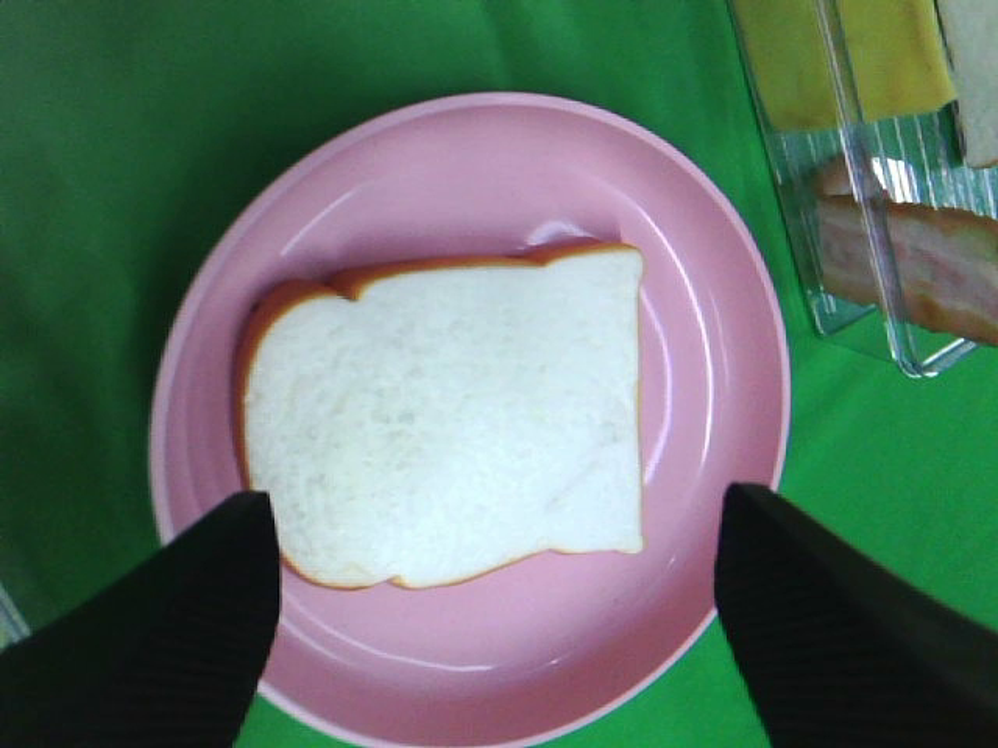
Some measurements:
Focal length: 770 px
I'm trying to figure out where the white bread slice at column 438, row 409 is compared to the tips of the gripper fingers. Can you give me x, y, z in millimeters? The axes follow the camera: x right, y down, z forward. (-17, -11, 110)
